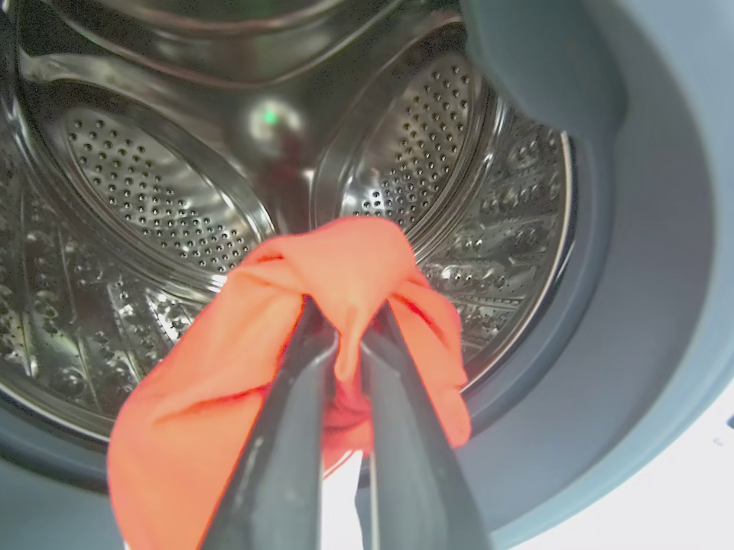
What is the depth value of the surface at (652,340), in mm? 143 millimetres or so.
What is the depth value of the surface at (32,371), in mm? 209 millimetres or so.
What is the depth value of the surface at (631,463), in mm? 159 millimetres or so.
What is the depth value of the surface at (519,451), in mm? 213 millimetres or so.
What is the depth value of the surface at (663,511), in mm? 193 millimetres or so.
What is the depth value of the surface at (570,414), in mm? 189 millimetres or so.
